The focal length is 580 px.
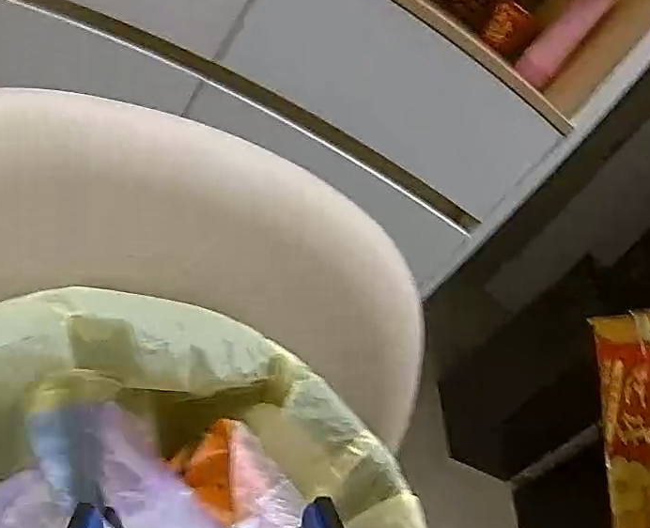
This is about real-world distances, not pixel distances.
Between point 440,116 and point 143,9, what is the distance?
37.5 cm

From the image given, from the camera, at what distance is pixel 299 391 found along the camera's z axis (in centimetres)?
26.2

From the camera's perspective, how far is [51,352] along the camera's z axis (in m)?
0.183

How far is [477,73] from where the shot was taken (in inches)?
26.49

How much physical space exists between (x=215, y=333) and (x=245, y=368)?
0.83 inches

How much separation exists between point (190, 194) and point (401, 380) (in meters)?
0.171

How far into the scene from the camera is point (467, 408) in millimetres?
1833

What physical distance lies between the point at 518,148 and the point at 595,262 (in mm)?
1068

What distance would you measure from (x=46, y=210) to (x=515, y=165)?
667 mm

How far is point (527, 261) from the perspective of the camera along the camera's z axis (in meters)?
2.698

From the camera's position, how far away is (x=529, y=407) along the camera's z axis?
65.86 inches

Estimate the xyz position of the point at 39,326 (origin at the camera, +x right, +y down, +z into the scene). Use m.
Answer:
(-0.098, 0.019, 0.181)

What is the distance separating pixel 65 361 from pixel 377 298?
175mm

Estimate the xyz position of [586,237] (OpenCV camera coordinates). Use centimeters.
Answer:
(127.3, -17.9, 259.8)

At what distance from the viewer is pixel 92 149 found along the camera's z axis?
0.220 m

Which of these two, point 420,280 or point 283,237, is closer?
point 283,237

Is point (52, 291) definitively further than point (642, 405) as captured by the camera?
Yes

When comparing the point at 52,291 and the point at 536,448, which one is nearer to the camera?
the point at 52,291

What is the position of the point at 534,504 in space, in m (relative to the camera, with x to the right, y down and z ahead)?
(0.754, 0.766, 1.763)

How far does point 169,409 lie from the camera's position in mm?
243

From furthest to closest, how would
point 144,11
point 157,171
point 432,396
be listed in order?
1. point 432,396
2. point 144,11
3. point 157,171

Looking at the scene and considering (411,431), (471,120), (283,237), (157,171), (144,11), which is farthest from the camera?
(411,431)

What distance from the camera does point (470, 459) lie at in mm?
1798
